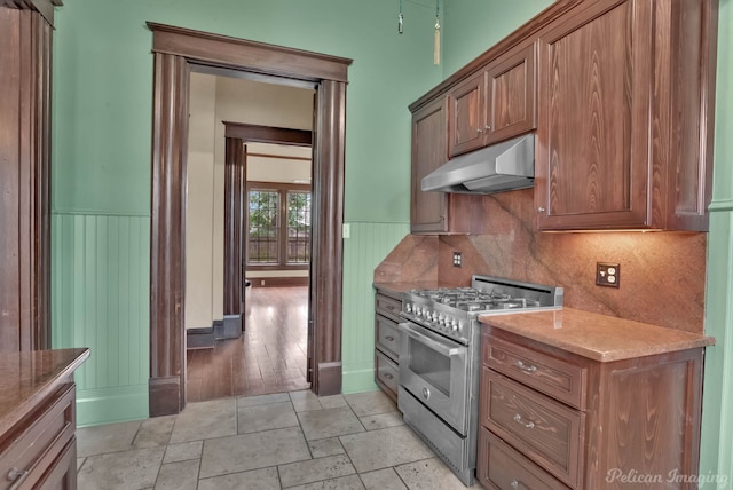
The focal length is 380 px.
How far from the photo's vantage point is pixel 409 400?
2488mm

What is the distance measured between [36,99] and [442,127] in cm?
250

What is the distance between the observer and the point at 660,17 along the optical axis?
1.42 meters

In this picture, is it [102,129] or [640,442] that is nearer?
[640,442]

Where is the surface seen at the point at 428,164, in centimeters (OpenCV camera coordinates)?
(48, -62, 294)

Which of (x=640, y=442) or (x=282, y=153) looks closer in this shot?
(x=640, y=442)

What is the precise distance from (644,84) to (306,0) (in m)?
2.49

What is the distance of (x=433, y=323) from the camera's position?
88.5 inches

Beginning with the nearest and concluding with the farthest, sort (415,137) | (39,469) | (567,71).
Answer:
(39,469), (567,71), (415,137)

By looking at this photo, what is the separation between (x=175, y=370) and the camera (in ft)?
8.78

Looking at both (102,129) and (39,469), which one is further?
(102,129)

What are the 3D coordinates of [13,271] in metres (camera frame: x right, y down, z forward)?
(-1.97, 0.15, 2.13)

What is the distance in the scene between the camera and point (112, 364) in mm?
2566

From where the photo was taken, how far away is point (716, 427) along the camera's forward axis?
58.3 inches

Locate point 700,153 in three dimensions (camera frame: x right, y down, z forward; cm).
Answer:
(132, -36, 151)

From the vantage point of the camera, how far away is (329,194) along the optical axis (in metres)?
3.00

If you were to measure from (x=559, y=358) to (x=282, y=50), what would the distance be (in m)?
2.73

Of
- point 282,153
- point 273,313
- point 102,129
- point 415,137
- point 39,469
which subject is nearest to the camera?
point 39,469

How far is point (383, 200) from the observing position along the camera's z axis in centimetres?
322

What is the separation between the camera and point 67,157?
8.00 ft

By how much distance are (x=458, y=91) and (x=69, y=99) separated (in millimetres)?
2515

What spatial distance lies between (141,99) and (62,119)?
1.56 ft

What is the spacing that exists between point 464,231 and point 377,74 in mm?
1503
